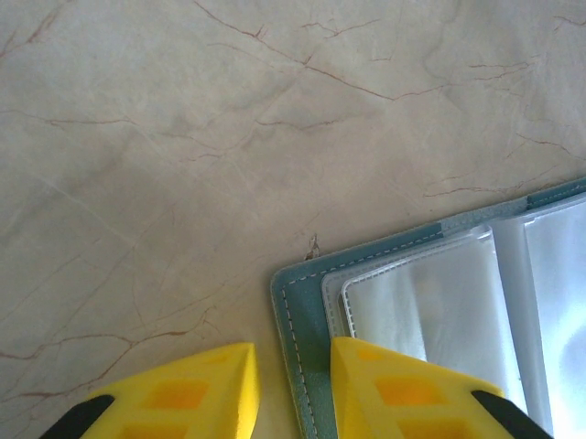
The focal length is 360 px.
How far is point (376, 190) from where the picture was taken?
0.351ft

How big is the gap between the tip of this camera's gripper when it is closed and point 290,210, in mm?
38

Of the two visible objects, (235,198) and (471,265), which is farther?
(471,265)

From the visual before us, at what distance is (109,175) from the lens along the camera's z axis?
78 millimetres

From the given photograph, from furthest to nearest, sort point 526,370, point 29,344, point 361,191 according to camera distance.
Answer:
1. point 526,370
2. point 361,191
3. point 29,344

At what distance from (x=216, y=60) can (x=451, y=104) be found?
7.8 cm

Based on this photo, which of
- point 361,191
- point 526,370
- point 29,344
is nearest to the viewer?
point 29,344

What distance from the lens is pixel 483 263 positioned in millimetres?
116

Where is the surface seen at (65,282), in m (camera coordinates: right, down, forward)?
(-0.047, 0.013, 0.075)

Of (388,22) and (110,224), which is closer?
(110,224)

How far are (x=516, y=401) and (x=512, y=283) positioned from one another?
1.69 inches

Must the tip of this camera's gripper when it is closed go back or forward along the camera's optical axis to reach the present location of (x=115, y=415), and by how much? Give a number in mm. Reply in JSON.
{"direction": "back", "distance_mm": 35}

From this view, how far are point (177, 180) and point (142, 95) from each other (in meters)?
0.020

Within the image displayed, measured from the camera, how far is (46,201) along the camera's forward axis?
7.4 centimetres

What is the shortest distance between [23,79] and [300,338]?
0.085 metres

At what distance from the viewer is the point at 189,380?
0.227 feet

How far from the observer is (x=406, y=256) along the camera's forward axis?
10.4 centimetres

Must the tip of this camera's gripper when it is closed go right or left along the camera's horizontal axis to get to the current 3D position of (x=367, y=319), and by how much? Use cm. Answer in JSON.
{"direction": "right", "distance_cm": 2.1}

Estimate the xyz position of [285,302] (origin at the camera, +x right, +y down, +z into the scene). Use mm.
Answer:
(-1, 21, 94)

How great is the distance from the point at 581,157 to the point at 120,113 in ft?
0.573

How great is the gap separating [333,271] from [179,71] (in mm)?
63

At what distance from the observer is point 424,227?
0.368ft

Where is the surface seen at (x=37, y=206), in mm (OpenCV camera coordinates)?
(-51, -3, 73)

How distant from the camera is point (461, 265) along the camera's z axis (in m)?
0.112

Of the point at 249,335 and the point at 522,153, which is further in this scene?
the point at 522,153

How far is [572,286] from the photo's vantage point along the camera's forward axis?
13.6cm

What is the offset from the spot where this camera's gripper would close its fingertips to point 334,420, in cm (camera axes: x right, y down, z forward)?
(1.2, 2.0, 0.5)
